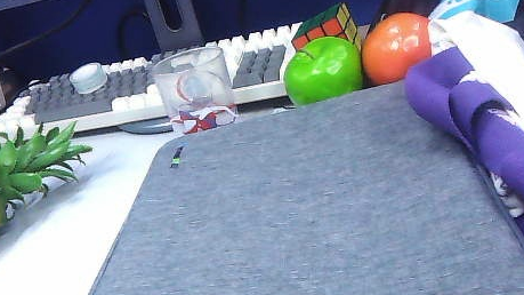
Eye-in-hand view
Which is closer to the camera if you compare the puzzle cube and the orange fruit? orange fruit
Find which of the gray bag and the green apple lies farther from the camera. green apple
Width across the green apple, please. [m] 0.079
